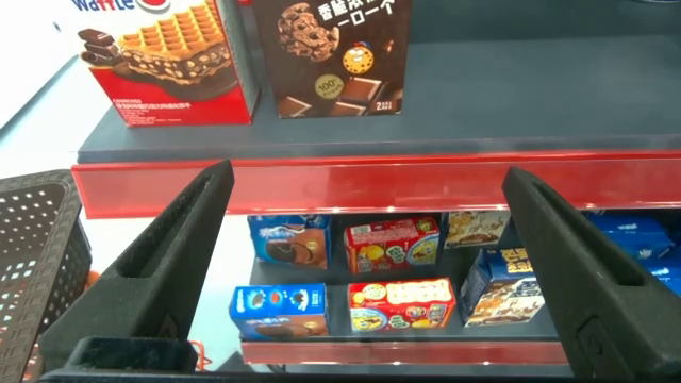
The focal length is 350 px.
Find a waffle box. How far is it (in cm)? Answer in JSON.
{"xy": [334, 40], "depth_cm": 19.9}
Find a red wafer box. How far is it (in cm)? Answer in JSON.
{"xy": [410, 303], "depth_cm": 45.6}
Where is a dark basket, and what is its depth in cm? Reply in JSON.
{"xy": [36, 283], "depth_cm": 22.7}
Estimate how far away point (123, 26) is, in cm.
18.4
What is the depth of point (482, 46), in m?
0.29
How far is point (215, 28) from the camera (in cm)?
18.7
